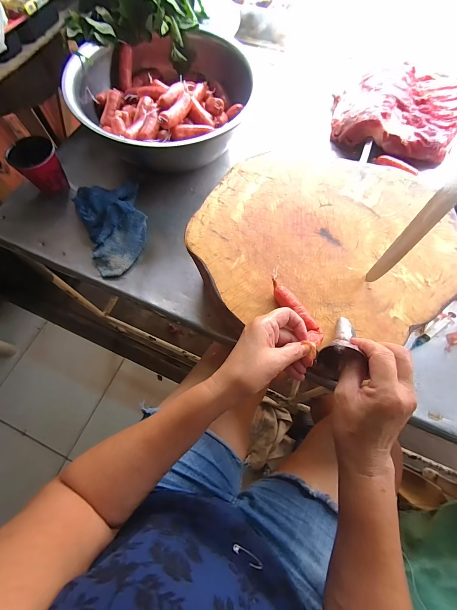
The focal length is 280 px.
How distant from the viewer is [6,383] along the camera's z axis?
3.567ft

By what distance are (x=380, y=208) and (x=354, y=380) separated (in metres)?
0.319

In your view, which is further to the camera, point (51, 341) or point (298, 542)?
point (51, 341)

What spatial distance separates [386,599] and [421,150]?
29.00 inches

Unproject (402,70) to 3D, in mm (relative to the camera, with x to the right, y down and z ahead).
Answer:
(392, -527, 622)

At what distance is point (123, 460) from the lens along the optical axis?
11.73 inches

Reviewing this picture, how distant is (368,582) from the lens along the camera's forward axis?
0.260 m

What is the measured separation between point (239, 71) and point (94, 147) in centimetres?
35.7

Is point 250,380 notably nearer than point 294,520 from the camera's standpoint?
Yes

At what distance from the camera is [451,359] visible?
0.464 metres

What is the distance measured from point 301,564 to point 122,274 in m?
0.524

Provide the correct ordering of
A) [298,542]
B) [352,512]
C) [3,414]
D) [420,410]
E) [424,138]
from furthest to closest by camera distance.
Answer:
[3,414]
[424,138]
[420,410]
[298,542]
[352,512]

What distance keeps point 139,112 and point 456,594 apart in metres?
1.008

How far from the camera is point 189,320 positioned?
493 millimetres

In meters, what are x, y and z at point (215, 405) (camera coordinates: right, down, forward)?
(-0.013, 0.107, 0.295)

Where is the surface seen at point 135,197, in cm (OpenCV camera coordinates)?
(-19.4, -22.5, 57.8)

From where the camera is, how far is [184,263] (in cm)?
53.7

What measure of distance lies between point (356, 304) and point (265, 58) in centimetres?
76.8

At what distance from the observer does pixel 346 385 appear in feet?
0.961

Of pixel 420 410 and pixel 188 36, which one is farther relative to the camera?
pixel 188 36

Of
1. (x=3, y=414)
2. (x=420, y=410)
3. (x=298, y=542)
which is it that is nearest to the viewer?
(x=298, y=542)

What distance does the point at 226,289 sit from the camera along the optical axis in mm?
406

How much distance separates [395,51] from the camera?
77.2 cm
